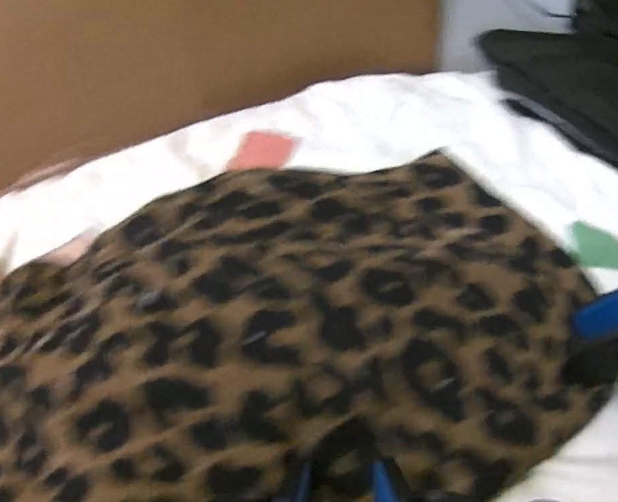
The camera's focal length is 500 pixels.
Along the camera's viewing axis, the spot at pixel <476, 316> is 0.193 m out.
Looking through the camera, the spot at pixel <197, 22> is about 0.437 m away.
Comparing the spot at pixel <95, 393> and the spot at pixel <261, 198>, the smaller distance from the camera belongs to the spot at pixel <95, 393>.
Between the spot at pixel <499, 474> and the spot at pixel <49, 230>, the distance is 0.317 m.
